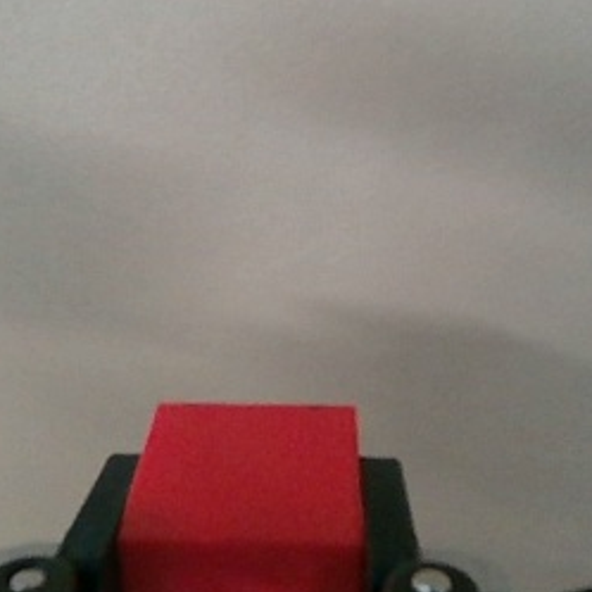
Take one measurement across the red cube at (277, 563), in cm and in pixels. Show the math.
Physical size: about 3.4 cm
Endpoints: (120, 563), (364, 563)
Apparent size = 364 - 120 = 244 px
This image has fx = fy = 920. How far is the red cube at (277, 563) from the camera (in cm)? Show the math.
Distance = focal length * physical size / apparent size = 920 * 3.4 / 244 = 12.8 cm
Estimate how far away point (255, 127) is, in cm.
22.8
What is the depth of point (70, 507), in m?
0.26
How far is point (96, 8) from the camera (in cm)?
22.1
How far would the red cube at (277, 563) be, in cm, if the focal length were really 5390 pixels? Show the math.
Distance = focal length * physical size / apparent size = 5390 * 3.4 / 244 = 75.1 cm
